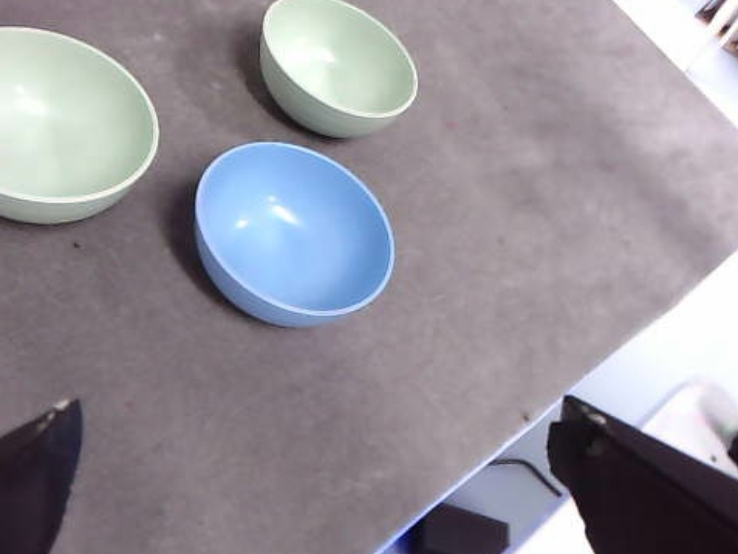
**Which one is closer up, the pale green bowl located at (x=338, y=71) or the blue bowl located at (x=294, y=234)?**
the blue bowl

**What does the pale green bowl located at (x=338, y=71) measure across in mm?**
145 mm

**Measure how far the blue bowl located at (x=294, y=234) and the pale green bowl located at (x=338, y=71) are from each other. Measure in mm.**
201 mm

